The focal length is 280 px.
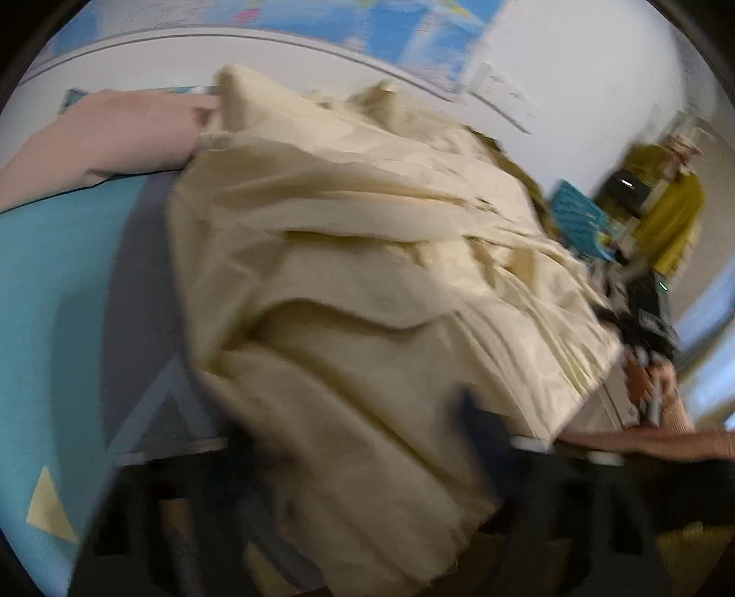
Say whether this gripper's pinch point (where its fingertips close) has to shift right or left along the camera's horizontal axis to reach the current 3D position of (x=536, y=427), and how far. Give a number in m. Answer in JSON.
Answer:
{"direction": "right", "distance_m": 0.109}

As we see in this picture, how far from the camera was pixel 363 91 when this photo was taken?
0.392m

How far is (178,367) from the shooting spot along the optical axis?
0.109 meters

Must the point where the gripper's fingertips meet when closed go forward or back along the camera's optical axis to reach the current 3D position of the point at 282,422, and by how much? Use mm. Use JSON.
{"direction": "back", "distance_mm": 35}

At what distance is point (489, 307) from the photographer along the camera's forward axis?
20.1cm

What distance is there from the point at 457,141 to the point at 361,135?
20.3 cm

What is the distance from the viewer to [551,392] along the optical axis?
0.567ft

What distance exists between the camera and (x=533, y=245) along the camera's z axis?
11.99 inches

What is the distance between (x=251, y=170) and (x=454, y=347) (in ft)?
0.503

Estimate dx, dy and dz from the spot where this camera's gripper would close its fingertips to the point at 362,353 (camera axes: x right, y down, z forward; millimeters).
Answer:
(-2, -19, -15)

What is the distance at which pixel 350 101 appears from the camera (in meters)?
0.397

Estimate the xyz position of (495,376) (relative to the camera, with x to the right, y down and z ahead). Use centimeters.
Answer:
(7.1, 3.5, 14.4)

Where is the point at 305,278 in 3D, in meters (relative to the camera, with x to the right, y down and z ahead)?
(-0.027, -0.015, 0.118)

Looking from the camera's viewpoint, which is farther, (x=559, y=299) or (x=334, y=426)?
(x=559, y=299)

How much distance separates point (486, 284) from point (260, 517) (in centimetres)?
23.7

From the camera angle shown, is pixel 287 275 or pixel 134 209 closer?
pixel 287 275

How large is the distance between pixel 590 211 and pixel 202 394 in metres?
1.095

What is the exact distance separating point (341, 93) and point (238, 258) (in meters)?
0.452

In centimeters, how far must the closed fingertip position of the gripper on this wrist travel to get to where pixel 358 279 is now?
5.1

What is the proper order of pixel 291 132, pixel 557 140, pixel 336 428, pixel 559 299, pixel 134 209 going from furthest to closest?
pixel 557 140 → pixel 559 299 → pixel 291 132 → pixel 134 209 → pixel 336 428

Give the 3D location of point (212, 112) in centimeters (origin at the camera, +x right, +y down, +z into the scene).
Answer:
(-16.6, -21.5, 21.1)

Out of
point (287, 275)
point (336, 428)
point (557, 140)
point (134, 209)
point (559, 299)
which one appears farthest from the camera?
point (557, 140)

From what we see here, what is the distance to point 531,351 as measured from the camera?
0.190 m

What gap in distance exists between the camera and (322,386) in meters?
0.104

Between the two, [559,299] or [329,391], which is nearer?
[329,391]

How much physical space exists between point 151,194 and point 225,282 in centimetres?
14.5

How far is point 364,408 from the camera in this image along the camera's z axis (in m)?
0.103
